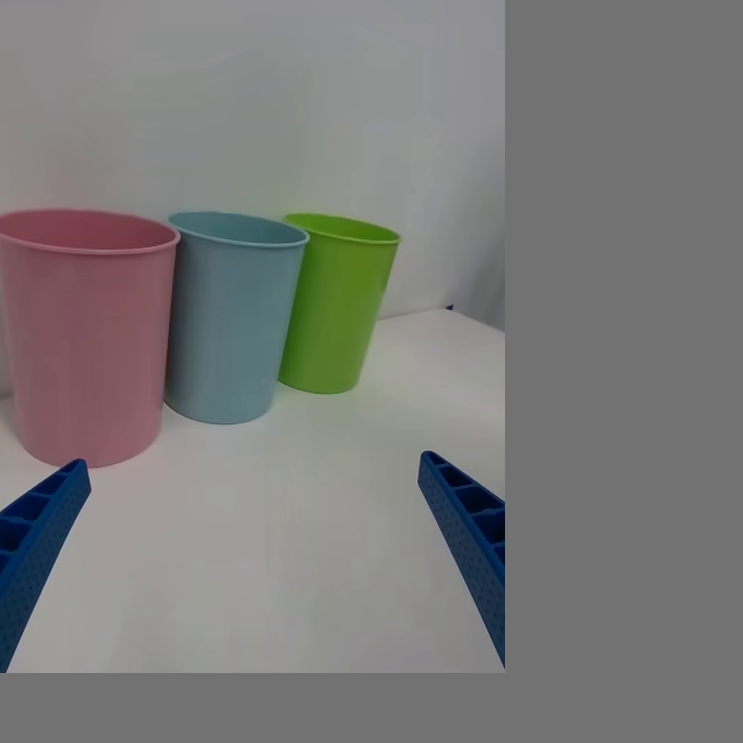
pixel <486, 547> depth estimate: 11 cm
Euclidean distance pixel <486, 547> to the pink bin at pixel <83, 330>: 35 cm
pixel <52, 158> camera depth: 47 cm
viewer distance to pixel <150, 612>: 32 cm
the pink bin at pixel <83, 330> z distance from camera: 38 cm
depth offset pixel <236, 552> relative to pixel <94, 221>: -11 cm
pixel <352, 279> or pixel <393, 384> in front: Pixel <352, 279>
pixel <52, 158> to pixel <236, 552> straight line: 43 cm
